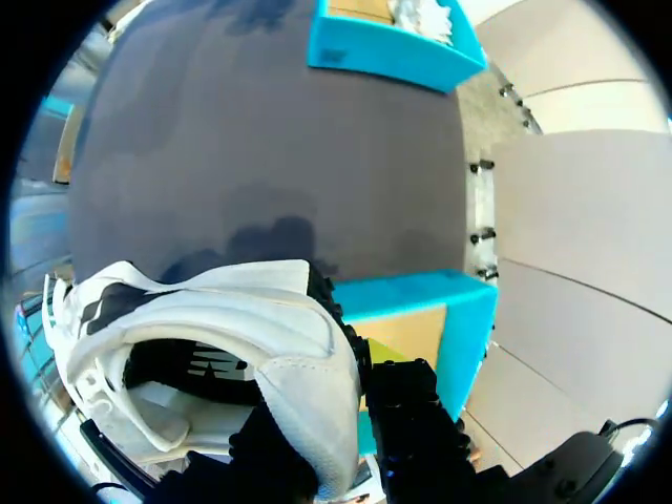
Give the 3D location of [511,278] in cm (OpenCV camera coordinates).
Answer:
(115.1, 14.6, 127.0)

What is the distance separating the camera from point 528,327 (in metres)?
1.144

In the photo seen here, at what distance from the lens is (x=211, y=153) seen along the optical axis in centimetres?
28.1

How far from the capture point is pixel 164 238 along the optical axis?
28.4cm

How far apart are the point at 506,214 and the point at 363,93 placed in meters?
1.367

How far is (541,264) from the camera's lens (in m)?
0.960

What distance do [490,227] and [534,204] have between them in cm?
47.4

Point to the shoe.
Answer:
(210, 324)

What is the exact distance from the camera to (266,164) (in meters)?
0.312

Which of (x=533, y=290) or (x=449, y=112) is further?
(x=533, y=290)

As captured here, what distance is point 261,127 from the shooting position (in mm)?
295

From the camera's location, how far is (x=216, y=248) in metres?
0.317

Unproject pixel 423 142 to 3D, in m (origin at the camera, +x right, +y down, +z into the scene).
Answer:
(0.142, -0.226, 0.372)

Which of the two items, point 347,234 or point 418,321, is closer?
point 347,234

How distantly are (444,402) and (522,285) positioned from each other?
3.935ft

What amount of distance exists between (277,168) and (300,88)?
0.512ft

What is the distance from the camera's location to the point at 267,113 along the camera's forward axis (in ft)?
0.955
